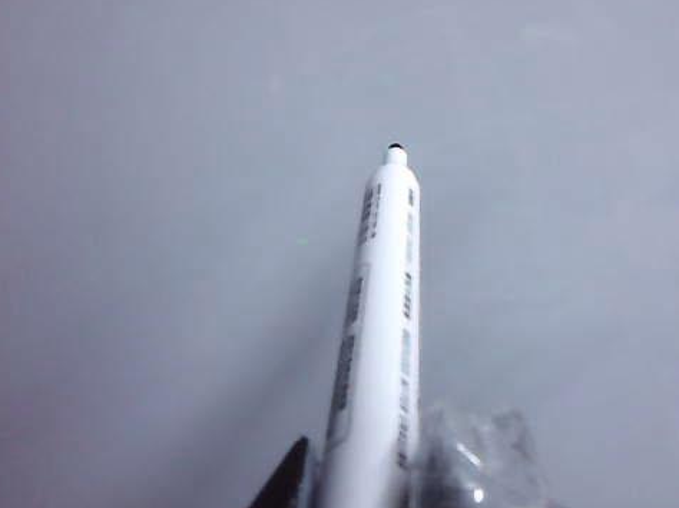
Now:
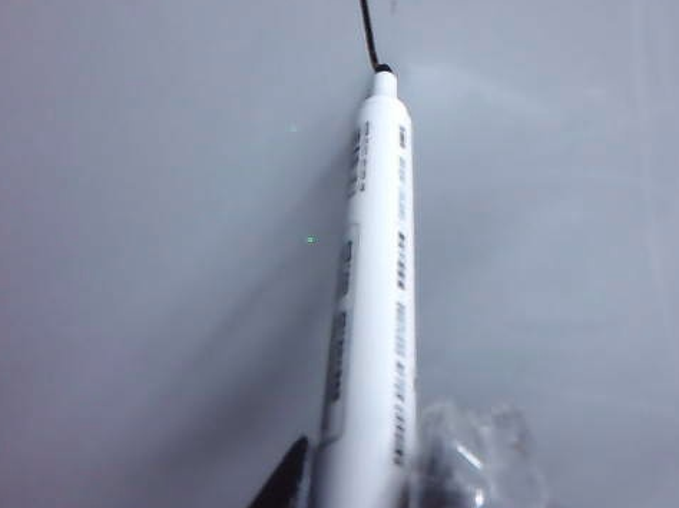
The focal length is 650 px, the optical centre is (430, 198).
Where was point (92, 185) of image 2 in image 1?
[182, 186]
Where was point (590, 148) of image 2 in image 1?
[461, 154]
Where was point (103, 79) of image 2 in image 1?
[189, 125]
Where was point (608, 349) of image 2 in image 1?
[483, 270]
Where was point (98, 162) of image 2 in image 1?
[185, 173]
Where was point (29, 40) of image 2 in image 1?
[146, 104]
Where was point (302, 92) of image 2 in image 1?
[304, 129]
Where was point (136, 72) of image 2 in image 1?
[209, 120]
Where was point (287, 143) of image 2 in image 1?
[296, 158]
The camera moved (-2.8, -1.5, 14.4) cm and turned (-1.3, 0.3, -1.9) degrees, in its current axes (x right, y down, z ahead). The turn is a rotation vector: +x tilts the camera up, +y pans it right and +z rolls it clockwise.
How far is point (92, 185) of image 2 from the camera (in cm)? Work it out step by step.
Same point in image 1: (182, 186)
Lens distortion: small
With the camera's turn undone = (182, 186) rotated by (1.3, -0.3, 1.9) degrees = (179, 163)
Shift in x = 179 - 92 = 87 px
Pixels from centre = 179 - 430 = -251 px
Depth = (focal length × move right - pixels from centre × move ahead) / shift = (650 × (-2.8) - (-251) × 14.4) / 87 = (-1820 - (-3614.4)) / 87 = 1794.4 / 87 = 20.6 cm
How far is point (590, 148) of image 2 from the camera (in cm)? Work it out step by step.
Same point in image 1: (461, 154)
Lens distortion: small
With the camera's turn undone = (461, 154) rotated by (1.3, -0.3, 1.9) degrees = (459, 140)
Shift in x = 459 - 590 = -131 px
Pixels from centre = 459 - 430 = 29 px
Depth = (focal length × move right - pixels from centre × move ahead) / shift = (650 × (-2.8) - 29 × 14.4) / (-131) = (-1820 - 417.6) / (-131) = -2237.6 / (-131) = 17.1 cm
